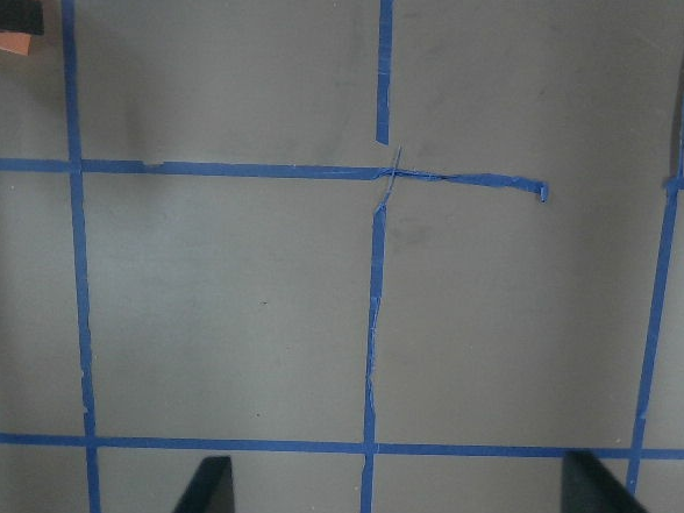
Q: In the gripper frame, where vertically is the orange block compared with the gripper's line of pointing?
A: 0.202 m up
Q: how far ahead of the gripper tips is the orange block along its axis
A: 0.257 m
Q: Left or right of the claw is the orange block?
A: left
